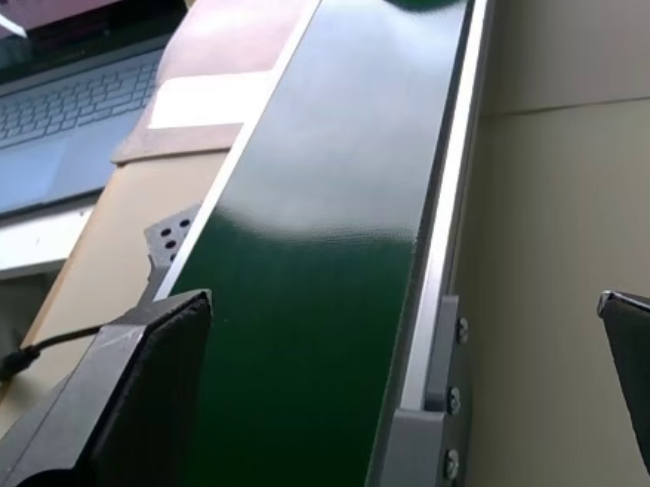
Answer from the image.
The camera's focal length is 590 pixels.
Out of the spot at pixel x=437, y=153 and the spot at pixel x=28, y=110, the one further from the camera is the spot at pixel x=28, y=110.
The actual distance between the spot at pixel x=630, y=323 and the spot at pixel x=92, y=17 is close to 27.3 in.
Depth comparison of the spot at pixel x=345, y=344 and the spot at pixel x=92, y=17: the farther is the spot at pixel x=92, y=17.
The camera's distance to the spot at pixel x=388, y=393 comes out to 5.8 in.
Looking at the spot at pixel x=630, y=323 and the spot at pixel x=341, y=455, the one further back is the spot at pixel x=341, y=455.
